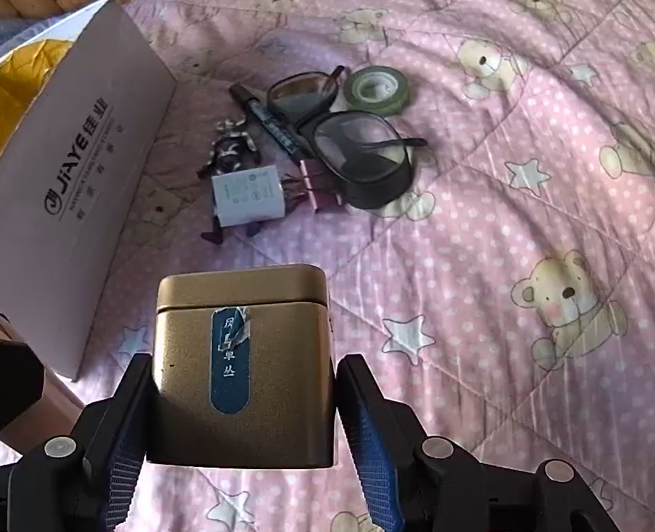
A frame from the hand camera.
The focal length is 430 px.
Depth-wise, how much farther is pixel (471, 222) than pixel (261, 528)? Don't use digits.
Five centimetres
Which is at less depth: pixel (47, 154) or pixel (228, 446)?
Pixel (228, 446)
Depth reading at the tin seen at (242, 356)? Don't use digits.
Ten centimetres
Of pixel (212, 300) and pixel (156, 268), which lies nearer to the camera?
Pixel (212, 300)
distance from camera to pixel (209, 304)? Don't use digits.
Eleven centimetres
